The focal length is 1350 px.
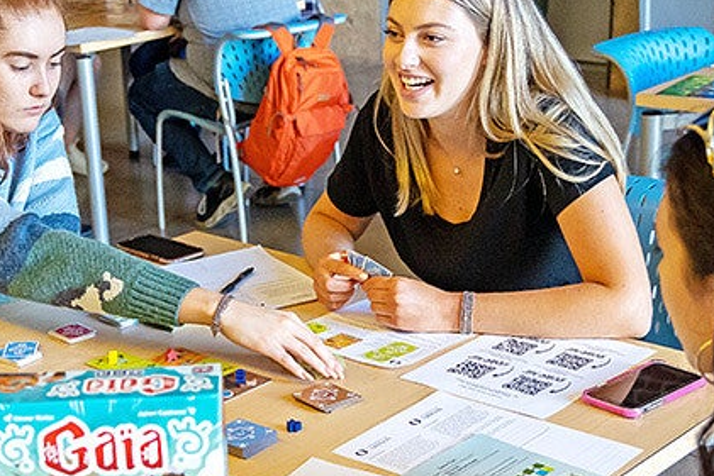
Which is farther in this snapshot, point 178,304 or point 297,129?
point 297,129

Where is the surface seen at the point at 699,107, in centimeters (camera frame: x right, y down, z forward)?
(79, -30, 327)

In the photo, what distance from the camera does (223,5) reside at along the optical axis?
483cm

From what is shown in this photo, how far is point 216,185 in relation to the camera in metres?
5.10

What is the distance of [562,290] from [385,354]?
29cm

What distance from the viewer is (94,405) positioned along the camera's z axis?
0.98 m

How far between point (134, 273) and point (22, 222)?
0.20 m

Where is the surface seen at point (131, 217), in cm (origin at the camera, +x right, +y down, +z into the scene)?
(-86, -8, 514)

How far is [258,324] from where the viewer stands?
1835mm

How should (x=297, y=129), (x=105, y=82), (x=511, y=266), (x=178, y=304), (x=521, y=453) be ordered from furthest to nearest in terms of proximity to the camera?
1. (x=105, y=82)
2. (x=297, y=129)
3. (x=511, y=266)
4. (x=178, y=304)
5. (x=521, y=453)

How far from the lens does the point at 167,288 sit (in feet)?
6.17

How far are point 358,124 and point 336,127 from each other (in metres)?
2.08

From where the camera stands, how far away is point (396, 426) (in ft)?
5.49

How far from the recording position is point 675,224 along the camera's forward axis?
4.10 ft

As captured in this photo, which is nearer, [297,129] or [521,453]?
[521,453]

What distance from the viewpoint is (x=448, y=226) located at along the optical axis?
2.24 metres

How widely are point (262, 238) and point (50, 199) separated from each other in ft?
8.41

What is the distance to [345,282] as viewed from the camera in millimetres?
2087

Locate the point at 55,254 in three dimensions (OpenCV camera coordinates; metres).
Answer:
(-0.43, 0.02, 1.91)

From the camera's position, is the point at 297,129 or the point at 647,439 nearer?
the point at 647,439

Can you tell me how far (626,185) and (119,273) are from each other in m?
0.87

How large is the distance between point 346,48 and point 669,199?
21.9 feet

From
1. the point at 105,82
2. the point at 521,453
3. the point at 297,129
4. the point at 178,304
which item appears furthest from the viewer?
the point at 105,82
